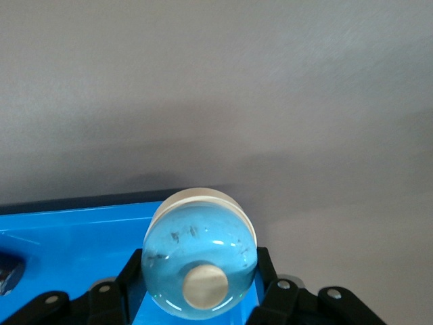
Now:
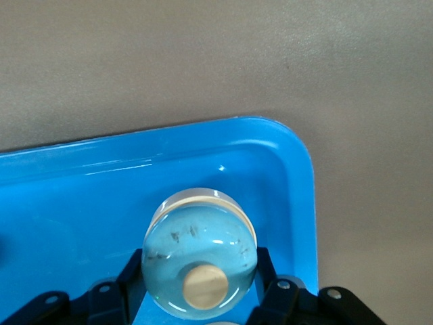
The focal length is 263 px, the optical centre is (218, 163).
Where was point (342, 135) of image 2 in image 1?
[283, 202]
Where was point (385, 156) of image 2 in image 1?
[314, 218]
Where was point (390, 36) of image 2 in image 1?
[316, 140]
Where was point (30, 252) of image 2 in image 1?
[59, 269]
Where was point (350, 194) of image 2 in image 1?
[289, 243]
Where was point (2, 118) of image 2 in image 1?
[47, 180]
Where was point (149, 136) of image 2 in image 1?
[145, 206]
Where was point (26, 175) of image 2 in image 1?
[64, 224]
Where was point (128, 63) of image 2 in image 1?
[134, 149]
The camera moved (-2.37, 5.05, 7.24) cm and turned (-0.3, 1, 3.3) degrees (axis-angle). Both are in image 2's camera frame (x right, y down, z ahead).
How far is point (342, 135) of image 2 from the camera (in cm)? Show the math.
In image 1: (283, 202)
Lens distortion: small
Without the rotation = (283, 202) rotated by (0.3, -1, -3.3) degrees = (280, 197)
Parallax in x = 280 - 342 = -62 px
Pixels from centre = 280 - 218 = 62 px
Depth = (focal length × move right - pixels from centre × move ahead) / parallax = (263 × (-2.37) - 62 × 7.24) / (-62) = (-623.31 - 448.88) / (-62) = -1072.19 / (-62) = 17.3 cm
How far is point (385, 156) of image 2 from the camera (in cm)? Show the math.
In image 1: (314, 218)
Lens distortion: small
Without the rotation = (314, 218) rotated by (0.3, -1, -3.3) degrees = (312, 211)
Parallax in x = 312 - 385 = -73 px
Pixels from centre = 312 - 218 = 94 px
Depth = (focal length × move right - pixels from centre × move ahead) / parallax = (263 × (-2.37) - 94 × 7.24) / (-73) = (-623.31 - 680.56) / (-73) = -1303.87 / (-73) = 17.9 cm
